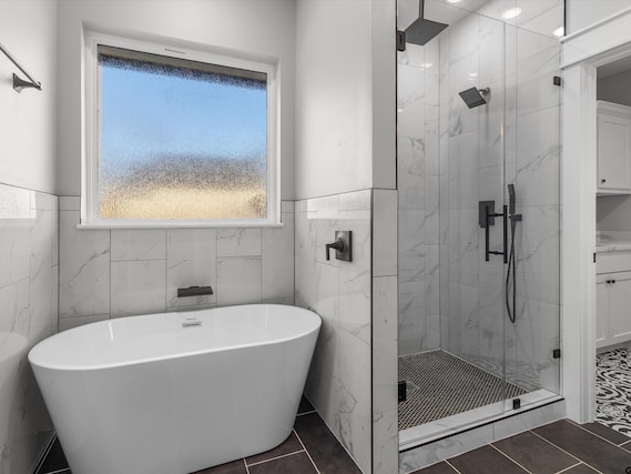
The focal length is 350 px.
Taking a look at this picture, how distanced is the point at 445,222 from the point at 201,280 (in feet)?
5.71

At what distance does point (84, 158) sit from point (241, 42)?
1.26m

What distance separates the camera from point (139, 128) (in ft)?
7.52

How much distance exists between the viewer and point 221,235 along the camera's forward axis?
2335 mm

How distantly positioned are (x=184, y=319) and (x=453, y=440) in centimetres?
163

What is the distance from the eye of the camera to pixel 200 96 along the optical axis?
245 cm

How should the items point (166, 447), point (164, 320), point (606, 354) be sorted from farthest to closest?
point (606, 354) → point (164, 320) → point (166, 447)

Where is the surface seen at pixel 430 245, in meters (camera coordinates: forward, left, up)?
(2.57, -0.84, -0.06)

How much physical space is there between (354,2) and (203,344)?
2066 mm

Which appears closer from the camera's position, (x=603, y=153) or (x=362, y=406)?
(x=362, y=406)

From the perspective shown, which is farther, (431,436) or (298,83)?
(298,83)

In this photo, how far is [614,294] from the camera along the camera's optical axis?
3.02 meters

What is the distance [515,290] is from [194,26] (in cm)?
266

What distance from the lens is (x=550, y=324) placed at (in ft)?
7.05

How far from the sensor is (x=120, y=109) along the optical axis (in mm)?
2249

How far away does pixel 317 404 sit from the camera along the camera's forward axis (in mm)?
2138

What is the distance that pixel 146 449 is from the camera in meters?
1.51

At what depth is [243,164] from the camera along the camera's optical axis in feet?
8.38

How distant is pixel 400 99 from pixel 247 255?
141 centimetres

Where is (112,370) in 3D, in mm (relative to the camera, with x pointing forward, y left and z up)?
(1354, 794, -520)

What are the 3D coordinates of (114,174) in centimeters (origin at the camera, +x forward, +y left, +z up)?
(223, 130, 40)

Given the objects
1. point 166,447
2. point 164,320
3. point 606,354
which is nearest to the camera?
point 166,447

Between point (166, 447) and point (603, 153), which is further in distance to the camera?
point (603, 153)
